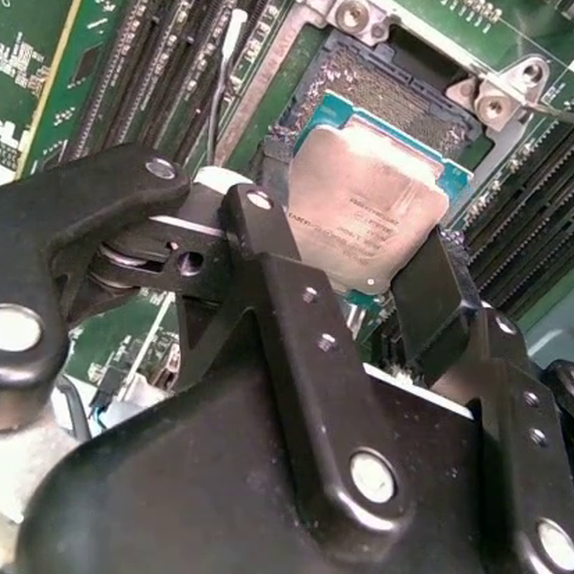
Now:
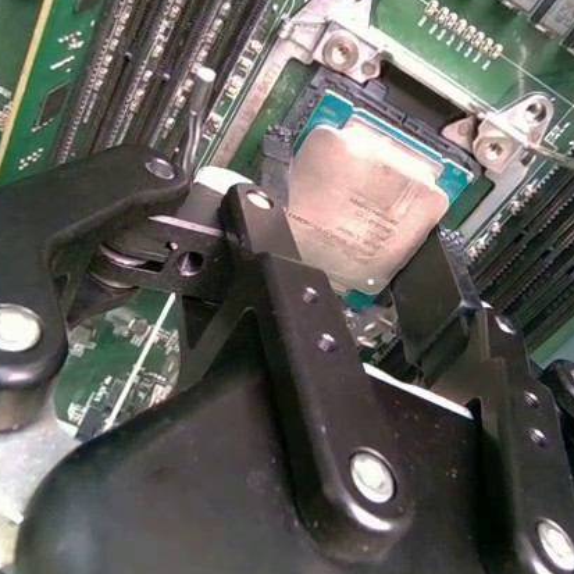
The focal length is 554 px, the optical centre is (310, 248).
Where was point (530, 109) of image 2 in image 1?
[527, 70]
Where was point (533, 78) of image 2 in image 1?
[530, 41]
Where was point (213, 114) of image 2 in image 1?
[232, 77]
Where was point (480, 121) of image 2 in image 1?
[481, 81]
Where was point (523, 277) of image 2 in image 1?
[521, 233]
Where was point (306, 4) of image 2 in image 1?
out of view
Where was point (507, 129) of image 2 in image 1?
[507, 90]
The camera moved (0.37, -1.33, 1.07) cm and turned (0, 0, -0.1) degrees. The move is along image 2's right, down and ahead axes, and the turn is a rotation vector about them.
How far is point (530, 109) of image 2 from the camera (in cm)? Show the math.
Same point in image 1: (527, 70)
Lens distortion: small
Corrected for the turn = (527, 70) rotated by (0, 0, 0.1) degrees = (527, 70)
Parallax in y = 70 - 109 = -39 px
Pixels from centre = 70 - 248 = -178 px
Depth = (focal length · move down - pixels from centre · move ahead) / parallax = (554 · (-1.33) - (-178) · 1.07) / (-39) = (-736.82 - (-190.46)) / (-39) = -546.36 / (-39) = 14.0 cm
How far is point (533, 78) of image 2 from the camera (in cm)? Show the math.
Same point in image 1: (530, 41)
Lens distortion: small
Corrected for the turn = (530, 41) rotated by (0, 0, 0.1) degrees = (530, 41)
Parallax in y = 41 - 78 = -37 px
Pixels from centre = 41 - 248 = -207 px
Depth = (focal length · move down - pixels from centre · move ahead) / parallax = (554 · (-1.33) - (-207) · 1.07) / (-37) = (-736.82 - (-221.49)) / (-37) = -515.33 / (-37) = 13.9 cm
